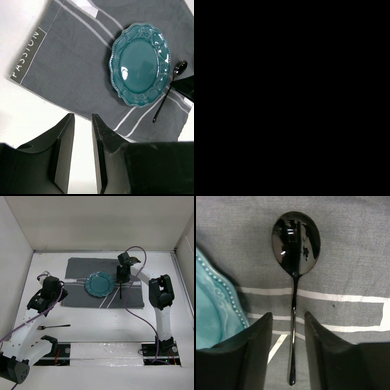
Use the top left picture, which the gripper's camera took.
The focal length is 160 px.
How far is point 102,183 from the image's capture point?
6.9 centimetres

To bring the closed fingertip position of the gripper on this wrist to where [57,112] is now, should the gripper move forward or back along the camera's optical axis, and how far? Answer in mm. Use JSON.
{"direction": "forward", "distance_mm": 170}

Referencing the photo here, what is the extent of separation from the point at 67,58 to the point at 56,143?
25.7 cm

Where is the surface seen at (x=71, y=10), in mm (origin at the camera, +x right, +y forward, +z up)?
(-49, 300, 166)

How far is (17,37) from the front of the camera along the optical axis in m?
0.264

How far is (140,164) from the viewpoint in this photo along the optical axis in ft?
0.102

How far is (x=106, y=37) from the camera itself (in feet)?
1.137

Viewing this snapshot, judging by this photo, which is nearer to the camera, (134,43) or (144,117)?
(134,43)

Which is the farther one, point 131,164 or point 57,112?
point 57,112

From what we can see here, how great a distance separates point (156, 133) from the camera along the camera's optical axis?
1.579 feet

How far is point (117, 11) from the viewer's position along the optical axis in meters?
0.355

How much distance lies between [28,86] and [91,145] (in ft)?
0.645

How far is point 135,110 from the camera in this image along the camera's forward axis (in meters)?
0.429

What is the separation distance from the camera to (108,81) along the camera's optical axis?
0.369m

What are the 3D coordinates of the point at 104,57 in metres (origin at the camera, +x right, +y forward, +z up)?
(0.017, 0.354, 0.087)

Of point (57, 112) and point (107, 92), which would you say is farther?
point (107, 92)

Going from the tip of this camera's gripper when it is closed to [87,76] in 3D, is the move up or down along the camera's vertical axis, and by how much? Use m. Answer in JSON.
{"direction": "up", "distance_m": 0.061}

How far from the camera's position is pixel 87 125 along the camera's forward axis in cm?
35.8

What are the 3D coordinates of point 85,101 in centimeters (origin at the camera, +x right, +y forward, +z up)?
(-2.5, 34.7, -0.9)

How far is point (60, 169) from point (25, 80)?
0.232 m

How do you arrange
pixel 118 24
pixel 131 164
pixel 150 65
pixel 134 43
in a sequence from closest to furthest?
pixel 131 164 < pixel 118 24 < pixel 134 43 < pixel 150 65

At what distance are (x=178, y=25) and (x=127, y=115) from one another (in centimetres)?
30.4

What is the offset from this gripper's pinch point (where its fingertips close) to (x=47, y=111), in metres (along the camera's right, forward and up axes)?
(-0.084, 0.158, -0.011)

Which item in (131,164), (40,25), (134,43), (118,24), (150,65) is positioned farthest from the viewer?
(150,65)

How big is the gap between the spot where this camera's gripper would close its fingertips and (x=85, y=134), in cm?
22.1

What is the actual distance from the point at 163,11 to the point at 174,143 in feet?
1.593

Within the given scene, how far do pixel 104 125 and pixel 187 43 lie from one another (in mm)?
509
